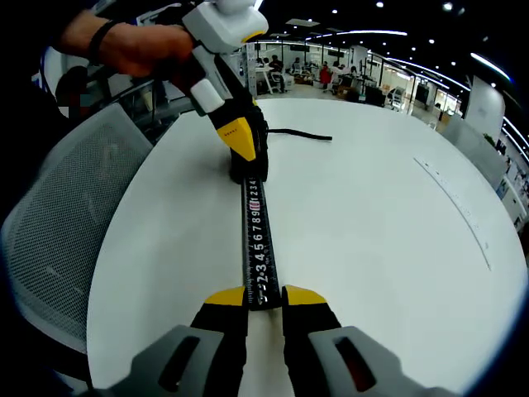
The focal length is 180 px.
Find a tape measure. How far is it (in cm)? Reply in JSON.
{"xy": [259, 273], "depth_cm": 12.2}
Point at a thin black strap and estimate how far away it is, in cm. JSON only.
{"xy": [289, 131], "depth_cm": 32.1}
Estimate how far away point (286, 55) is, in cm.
407.8
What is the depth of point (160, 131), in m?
1.287
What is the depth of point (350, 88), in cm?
345.4
